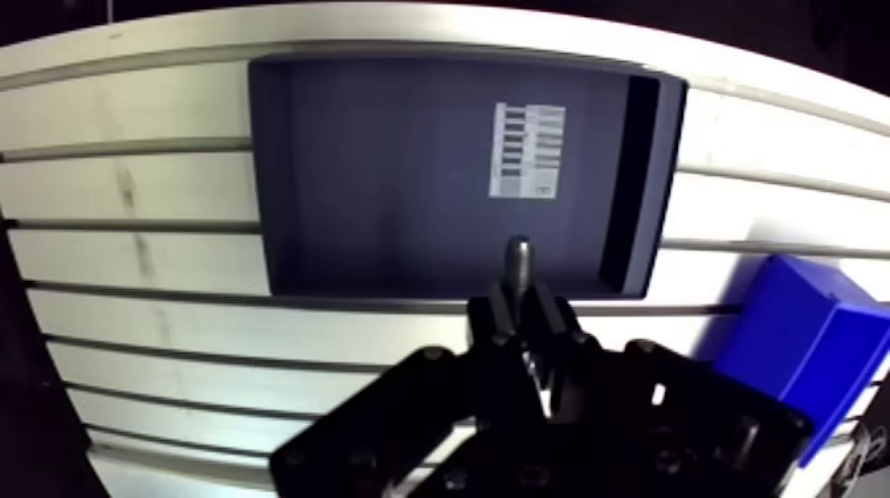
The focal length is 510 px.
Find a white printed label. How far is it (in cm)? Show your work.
Position in the image: (527, 150)
Opposite edges: (493, 149), (561, 154)
Size in pixels = sqrt((561 - 493)^2 + (154 - 149)^2) = 68 px
Real size ≈ 3.6 cm
Distance = focal length * real size / size in pixels = 510 * 3.6 / 68 = 27.0 cm
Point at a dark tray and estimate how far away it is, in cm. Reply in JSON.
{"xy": [372, 172], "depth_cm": 25.9}
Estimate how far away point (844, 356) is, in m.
0.28
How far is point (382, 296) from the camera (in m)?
0.27
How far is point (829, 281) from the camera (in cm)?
25.9
